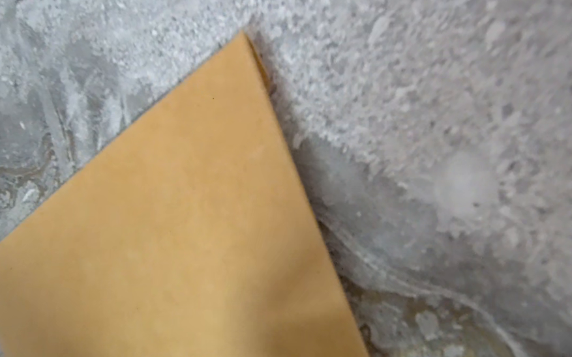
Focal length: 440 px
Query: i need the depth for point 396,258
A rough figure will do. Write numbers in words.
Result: four inches
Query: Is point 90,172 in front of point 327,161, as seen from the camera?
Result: no
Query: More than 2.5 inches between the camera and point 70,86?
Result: yes
